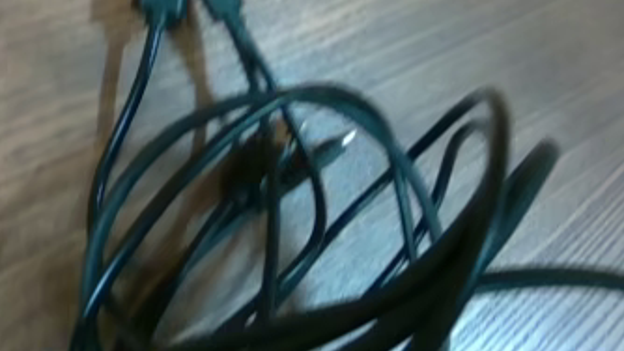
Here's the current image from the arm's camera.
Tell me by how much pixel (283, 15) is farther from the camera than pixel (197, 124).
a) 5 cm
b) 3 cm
b)
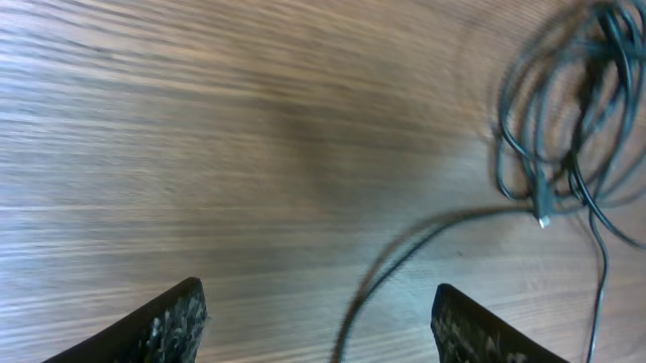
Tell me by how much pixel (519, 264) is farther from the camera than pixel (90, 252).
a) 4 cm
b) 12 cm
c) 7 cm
b)
